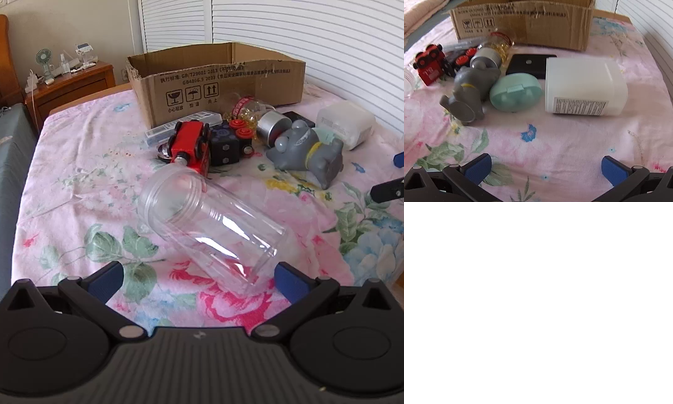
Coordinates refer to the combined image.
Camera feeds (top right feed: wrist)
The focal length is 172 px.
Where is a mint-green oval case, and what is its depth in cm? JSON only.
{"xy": [515, 93], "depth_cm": 17.7}
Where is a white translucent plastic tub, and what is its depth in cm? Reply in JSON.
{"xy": [585, 87], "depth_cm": 16.0}
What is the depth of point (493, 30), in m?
0.256
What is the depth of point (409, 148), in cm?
15.3
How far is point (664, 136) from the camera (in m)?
0.164
